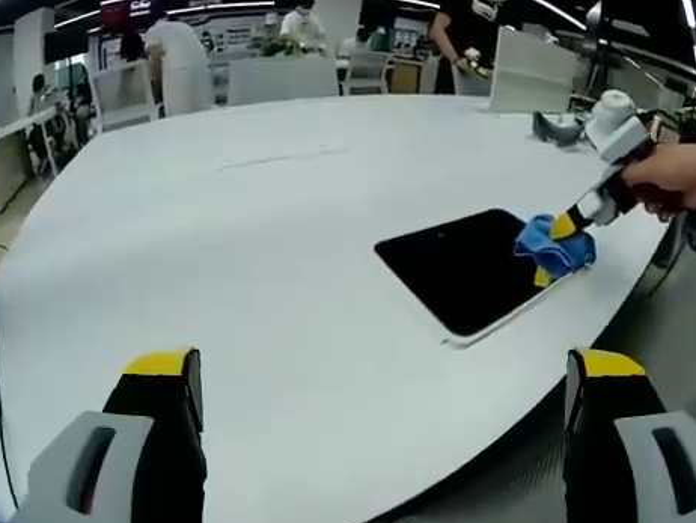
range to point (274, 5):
3.926 meters
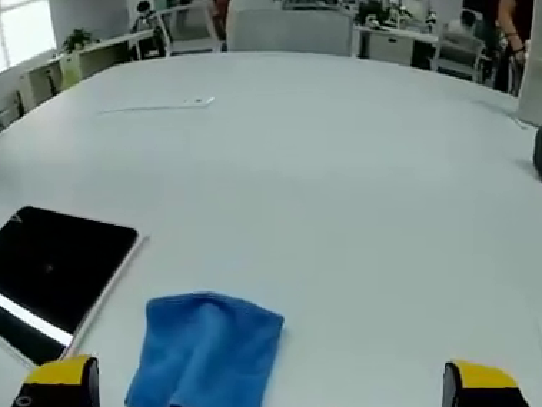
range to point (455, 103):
0.605 meters
